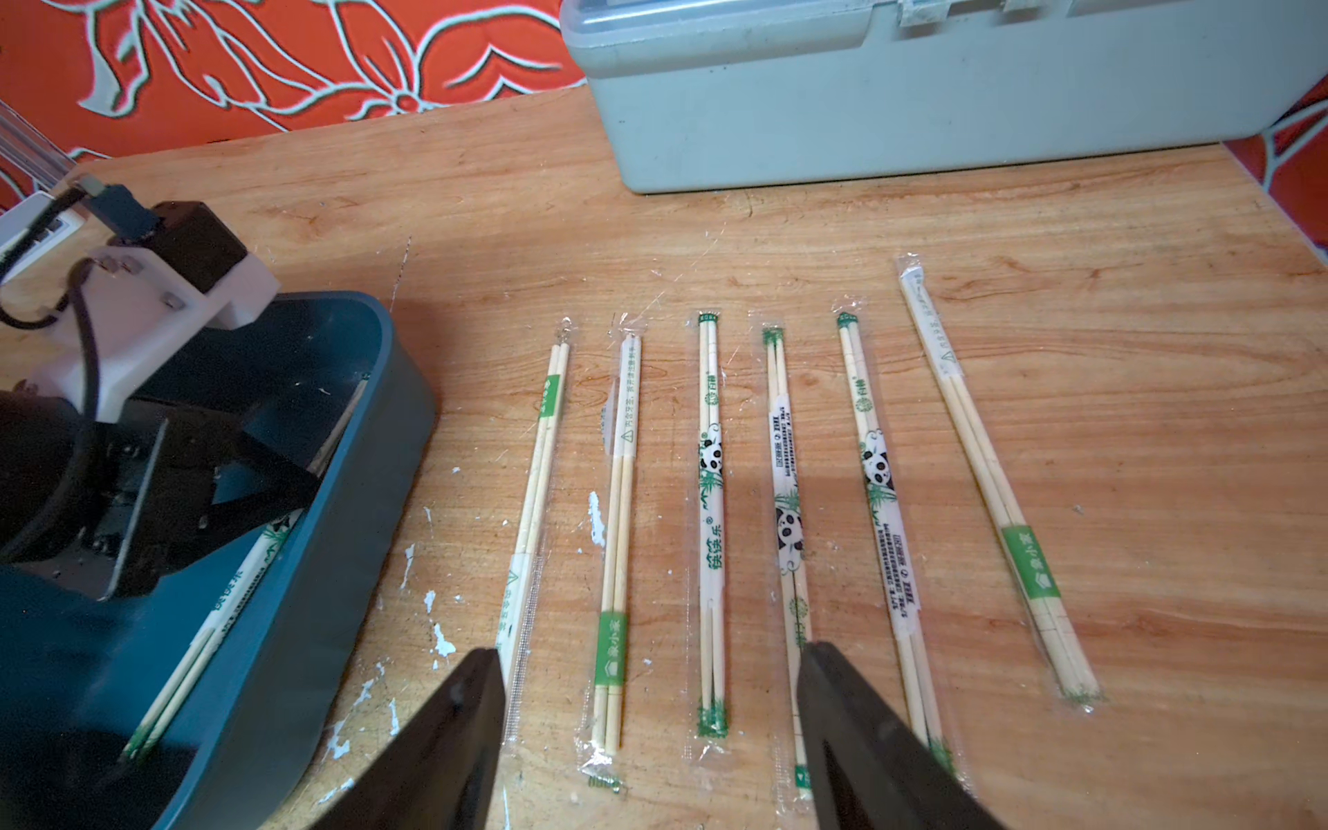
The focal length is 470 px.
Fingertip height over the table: 12.0 cm
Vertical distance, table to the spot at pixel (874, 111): 5.4 cm
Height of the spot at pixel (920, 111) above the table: 5.1 cm
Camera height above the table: 22.6 cm
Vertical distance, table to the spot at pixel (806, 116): 5.5 cm
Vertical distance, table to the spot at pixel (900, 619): 0.0 cm
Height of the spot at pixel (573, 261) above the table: 0.0 cm
